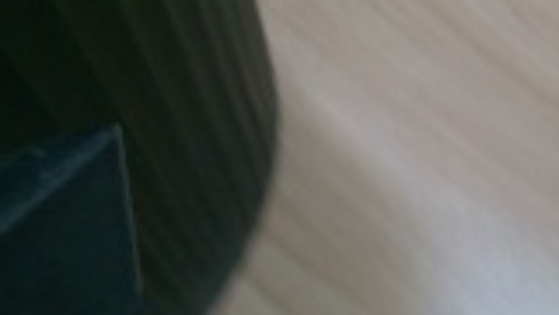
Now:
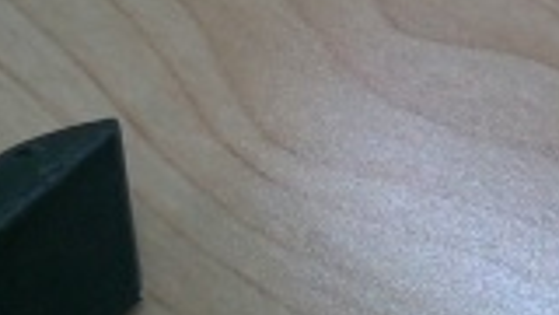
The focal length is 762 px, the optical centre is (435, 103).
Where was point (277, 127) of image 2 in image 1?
out of view
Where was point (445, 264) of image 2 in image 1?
out of view
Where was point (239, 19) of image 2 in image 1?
out of view
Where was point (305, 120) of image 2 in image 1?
out of view
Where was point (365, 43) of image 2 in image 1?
out of view
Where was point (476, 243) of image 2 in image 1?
out of view
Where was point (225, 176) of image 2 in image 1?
out of view
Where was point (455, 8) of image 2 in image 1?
out of view
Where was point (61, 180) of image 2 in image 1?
on the gripper
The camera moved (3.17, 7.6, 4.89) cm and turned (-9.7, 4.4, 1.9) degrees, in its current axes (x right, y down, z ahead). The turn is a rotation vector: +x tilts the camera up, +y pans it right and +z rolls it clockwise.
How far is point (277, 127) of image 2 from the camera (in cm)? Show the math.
Match in image 1: out of view, so can't triangulate
Depth by eye ≈ 10.8 cm
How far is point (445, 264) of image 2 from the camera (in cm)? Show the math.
Match in image 1: out of view, so can't triangulate
Depth by eye ≈ 9.9 cm
